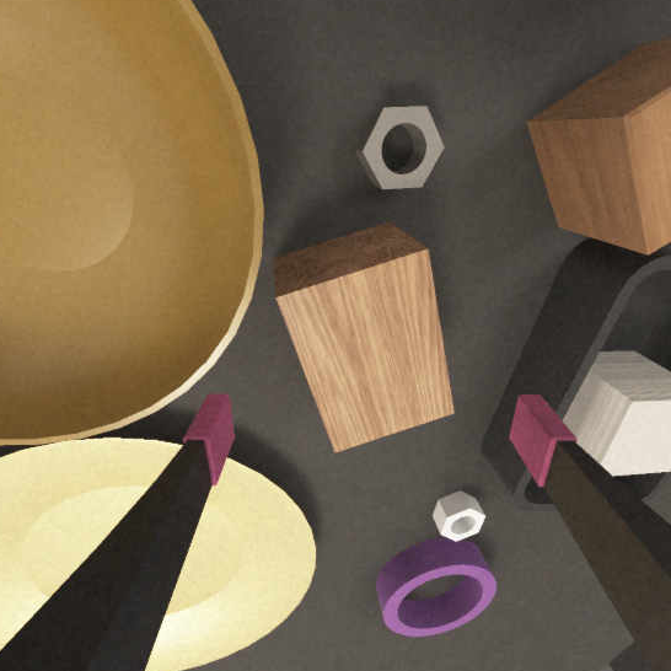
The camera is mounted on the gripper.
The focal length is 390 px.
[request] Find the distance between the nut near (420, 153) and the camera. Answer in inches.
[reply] That's 7.0 inches.
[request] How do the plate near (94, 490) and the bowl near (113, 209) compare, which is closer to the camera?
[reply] That would be the bowl.
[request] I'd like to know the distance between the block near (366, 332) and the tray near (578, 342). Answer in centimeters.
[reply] I'd say 12.7 centimeters.
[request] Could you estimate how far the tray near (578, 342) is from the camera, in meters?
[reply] It's about 0.212 meters away.
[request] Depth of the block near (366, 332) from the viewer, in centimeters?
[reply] The camera is 16.5 centimeters from the block near (366, 332).
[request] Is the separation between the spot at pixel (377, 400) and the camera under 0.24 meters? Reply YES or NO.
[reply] YES.
